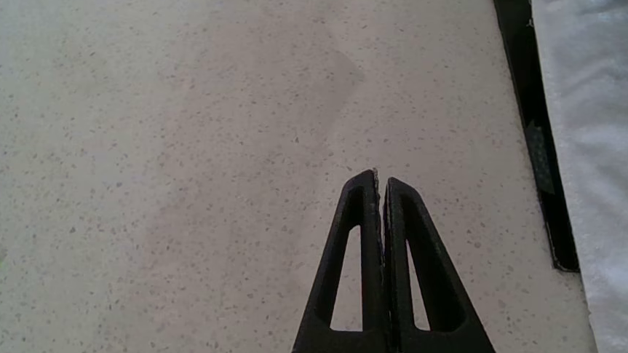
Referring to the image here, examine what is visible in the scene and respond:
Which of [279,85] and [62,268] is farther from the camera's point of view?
[279,85]

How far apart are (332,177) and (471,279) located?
0.12 meters

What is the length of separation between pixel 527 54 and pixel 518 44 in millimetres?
15

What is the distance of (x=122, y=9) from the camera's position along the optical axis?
49.7 cm

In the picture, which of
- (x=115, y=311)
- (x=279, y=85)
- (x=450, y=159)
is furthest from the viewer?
(x=279, y=85)

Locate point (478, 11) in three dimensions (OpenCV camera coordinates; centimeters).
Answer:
(16.0, -16.0, 46.5)

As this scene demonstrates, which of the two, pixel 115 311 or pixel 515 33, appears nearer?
pixel 115 311

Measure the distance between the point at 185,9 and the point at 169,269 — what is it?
0.29 meters

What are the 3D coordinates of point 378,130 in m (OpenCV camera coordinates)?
(0.053, -0.036, 0.384)

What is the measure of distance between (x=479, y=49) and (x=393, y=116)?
11.6 cm

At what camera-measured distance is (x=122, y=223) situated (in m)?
0.35

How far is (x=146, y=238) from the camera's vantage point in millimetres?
339

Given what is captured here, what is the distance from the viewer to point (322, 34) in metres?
0.46

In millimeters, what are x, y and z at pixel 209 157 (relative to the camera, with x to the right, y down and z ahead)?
(-82, -14, 378)

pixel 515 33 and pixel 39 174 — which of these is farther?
pixel 515 33

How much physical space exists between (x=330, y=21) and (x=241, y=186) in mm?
205

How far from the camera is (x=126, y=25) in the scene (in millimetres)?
481

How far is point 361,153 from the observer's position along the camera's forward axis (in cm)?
37.2

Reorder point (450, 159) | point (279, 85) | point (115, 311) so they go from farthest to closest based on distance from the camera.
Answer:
point (279, 85) → point (450, 159) → point (115, 311)

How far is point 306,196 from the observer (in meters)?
0.35

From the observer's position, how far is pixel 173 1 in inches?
19.74

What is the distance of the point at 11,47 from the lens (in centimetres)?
47.3

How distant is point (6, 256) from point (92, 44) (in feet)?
0.73
